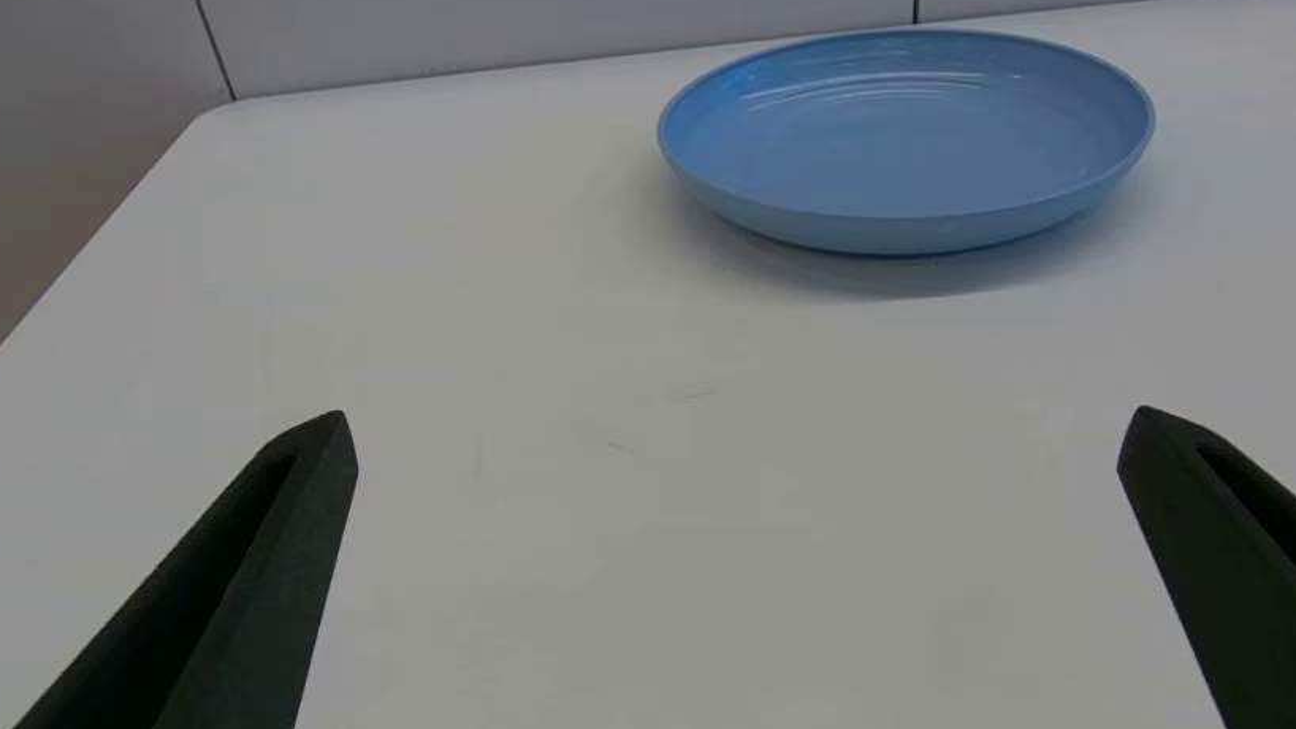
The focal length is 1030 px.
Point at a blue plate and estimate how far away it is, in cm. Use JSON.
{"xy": [888, 143], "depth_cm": 45.3}
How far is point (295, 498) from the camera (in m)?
0.10
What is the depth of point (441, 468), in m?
0.32
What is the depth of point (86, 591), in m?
0.29
